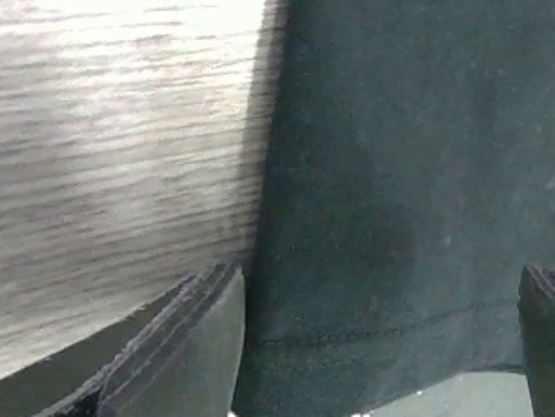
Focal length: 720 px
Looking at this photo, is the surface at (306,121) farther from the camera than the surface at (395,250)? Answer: nope
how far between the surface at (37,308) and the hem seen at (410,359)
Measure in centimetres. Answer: approximately 9.3 cm
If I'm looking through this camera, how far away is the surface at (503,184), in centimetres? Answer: approximately 18.2 cm
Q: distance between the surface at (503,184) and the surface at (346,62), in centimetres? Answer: approximately 6.2 cm
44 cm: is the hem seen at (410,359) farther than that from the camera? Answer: nope
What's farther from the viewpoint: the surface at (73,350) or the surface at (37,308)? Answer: the surface at (37,308)
